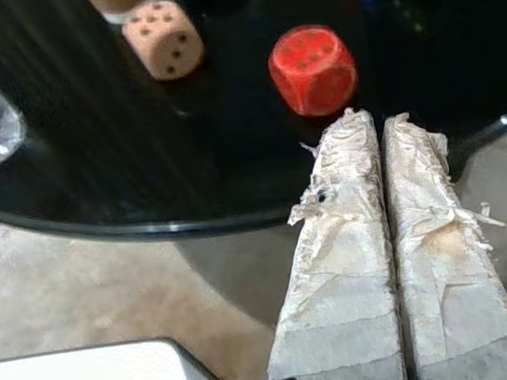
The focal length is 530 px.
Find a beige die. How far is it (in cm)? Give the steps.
Position in the image: (162, 36)
Edge pixels: (141, 4), (187, 74)
Apparent size = sqrt((187 - 141)^2 + (74 - 4)^2) = 84 px
Real size: about 6.9 cm
Distance = focal length * real size / apparent size = 530 * 6.9 / 84 = 43.5 cm
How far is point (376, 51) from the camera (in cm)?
44.4
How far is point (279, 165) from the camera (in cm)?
39.1
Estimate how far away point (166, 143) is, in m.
0.423
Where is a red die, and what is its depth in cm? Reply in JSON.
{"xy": [310, 58], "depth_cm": 38.1}
